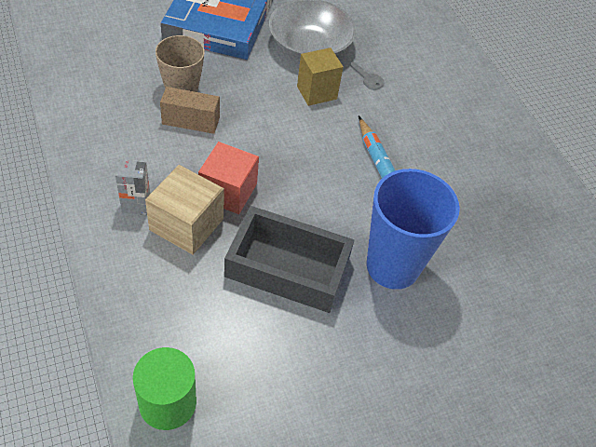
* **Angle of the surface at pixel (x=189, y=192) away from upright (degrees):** 90
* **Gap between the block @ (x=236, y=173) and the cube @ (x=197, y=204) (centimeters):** 0.7
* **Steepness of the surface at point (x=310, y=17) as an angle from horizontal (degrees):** 49
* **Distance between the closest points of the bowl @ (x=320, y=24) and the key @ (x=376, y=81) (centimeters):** 1.7
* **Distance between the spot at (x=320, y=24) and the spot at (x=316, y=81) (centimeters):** 12.6
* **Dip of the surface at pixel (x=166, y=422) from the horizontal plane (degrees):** 90
